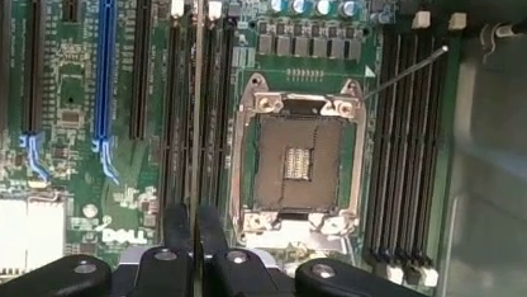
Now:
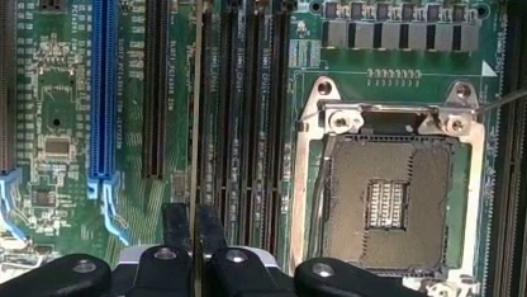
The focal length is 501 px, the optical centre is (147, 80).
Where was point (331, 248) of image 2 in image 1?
[259, 193]
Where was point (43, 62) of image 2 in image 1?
[63, 58]
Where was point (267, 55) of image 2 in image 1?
[218, 57]
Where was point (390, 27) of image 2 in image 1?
[302, 40]
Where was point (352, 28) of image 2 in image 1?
[276, 41]
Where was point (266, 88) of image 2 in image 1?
[217, 80]
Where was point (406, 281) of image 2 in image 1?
[311, 216]
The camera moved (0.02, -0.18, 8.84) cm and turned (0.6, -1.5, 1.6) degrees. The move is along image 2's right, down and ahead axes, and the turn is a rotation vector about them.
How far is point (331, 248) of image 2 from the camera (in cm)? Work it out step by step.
Same point in image 1: (259, 193)
Lens distortion: small
Without the rotation = (259, 193) rotated by (-0.6, 1.5, -1.6) degrees = (276, 196)
Disparity in x = 276 - 331 = -55 px
Pixels from centre = 276 - 147 = 129 px
Depth = (focal length * move right - pixels from centre * move ahead) / disparity = (501 * 0.02 - 129 * 8.84) / (-55) = (10.02 - 1140.36) / (-55) = -1130.34 / (-55) = 20.6 cm
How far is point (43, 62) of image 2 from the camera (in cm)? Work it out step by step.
Same point in image 1: (63, 58)
Lens distortion: small
Without the rotation = (63, 58) rotated by (-0.6, 1.5, -1.6) degrees = (76, 65)
Disparity in x = 76 - 43 = 33 px
Pixels from centre = 76 - 147 = -71 px
Depth = (focal length * move right - pixels from centre * move ahead) / disparity = (501 * 0.02 - (-71) * 8.84) / 33 = (10.02 - (-627.64)) / 33 = 637.66 / 33 = 19.3 cm
